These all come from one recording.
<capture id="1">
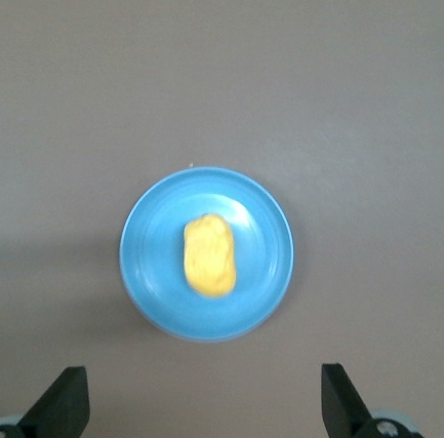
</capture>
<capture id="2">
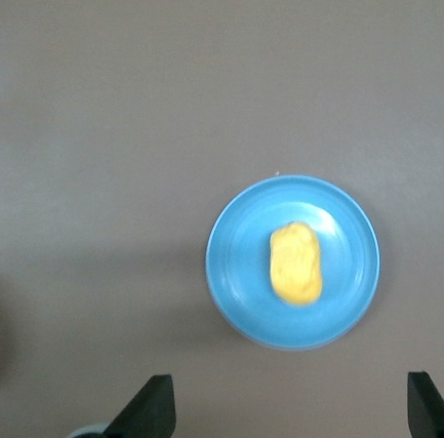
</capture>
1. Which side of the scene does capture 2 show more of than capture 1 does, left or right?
Left
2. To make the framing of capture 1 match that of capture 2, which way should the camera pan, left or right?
Left
